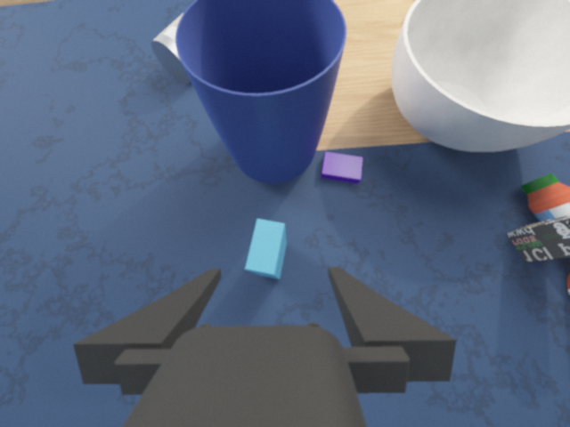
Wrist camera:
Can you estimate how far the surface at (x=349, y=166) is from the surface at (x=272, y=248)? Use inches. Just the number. 7
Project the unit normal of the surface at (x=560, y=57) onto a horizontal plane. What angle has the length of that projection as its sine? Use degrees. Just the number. 77
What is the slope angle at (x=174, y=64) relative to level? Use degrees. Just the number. 90
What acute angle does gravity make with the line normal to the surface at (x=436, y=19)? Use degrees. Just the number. 77
